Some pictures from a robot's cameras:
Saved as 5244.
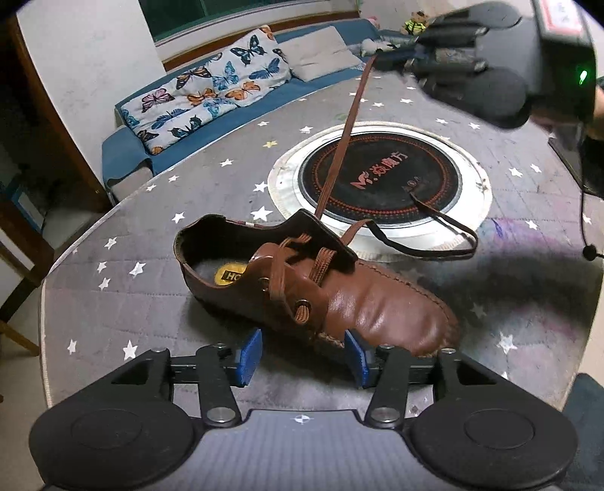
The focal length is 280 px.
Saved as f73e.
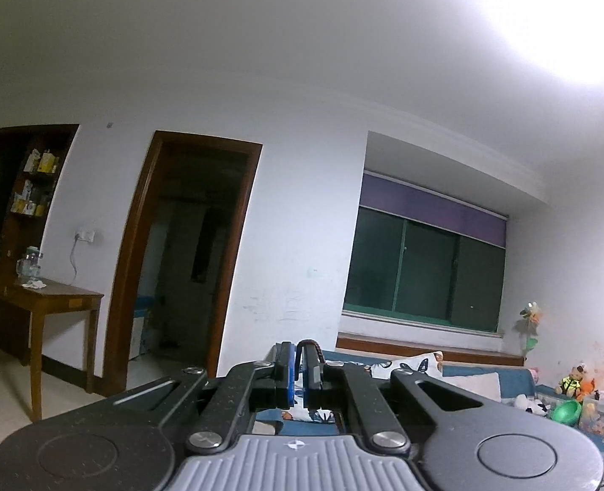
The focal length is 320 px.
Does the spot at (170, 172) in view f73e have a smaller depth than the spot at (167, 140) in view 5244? nope
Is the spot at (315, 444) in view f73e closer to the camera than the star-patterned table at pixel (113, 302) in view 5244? yep
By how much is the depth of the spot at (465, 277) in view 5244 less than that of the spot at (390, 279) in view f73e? 269.9 cm
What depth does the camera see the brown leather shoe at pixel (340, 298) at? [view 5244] 19.8 cm
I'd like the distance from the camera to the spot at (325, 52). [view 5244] 166.6 cm
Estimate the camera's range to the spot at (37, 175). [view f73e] 205.1 cm
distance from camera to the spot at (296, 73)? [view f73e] 220.9 cm
